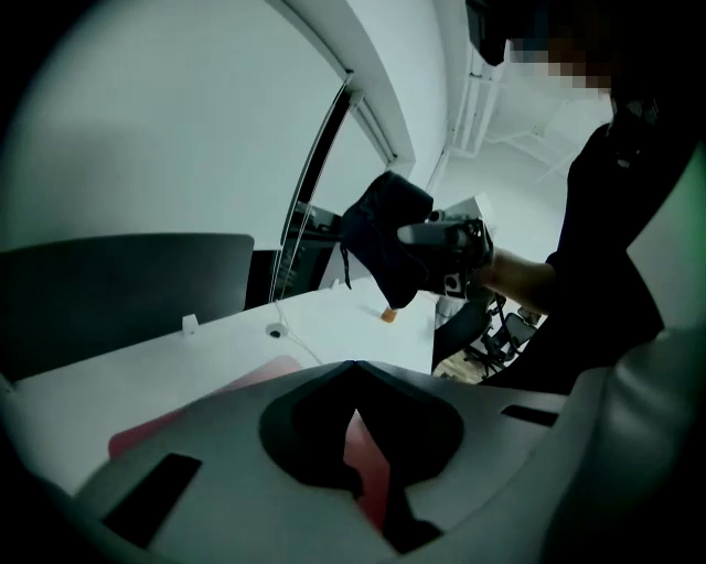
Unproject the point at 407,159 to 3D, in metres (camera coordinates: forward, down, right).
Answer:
(1.142, -1.007, 0.443)

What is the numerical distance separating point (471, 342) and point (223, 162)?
1124 mm

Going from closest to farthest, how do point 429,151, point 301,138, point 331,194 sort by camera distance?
point 301,138, point 331,194, point 429,151

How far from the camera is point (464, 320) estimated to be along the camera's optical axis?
755 millimetres

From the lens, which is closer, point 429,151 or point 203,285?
point 203,285

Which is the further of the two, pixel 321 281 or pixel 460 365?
pixel 460 365

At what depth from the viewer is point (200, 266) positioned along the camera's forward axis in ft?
0.886

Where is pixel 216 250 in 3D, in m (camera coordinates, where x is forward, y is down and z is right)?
(0.289, -0.067, -0.285)

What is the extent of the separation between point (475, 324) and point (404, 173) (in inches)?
47.79

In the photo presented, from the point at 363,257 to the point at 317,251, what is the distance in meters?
0.944

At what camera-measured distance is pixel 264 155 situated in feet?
1.364

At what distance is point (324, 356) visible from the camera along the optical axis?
438 millimetres

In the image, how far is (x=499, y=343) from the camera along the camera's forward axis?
190.1cm

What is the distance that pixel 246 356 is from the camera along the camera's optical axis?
33.4 centimetres

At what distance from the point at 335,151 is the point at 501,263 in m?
0.866

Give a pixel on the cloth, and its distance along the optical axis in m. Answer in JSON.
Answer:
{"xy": [386, 249], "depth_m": 0.175}

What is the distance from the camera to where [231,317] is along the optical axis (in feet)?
1.335

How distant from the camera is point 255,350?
35.8cm
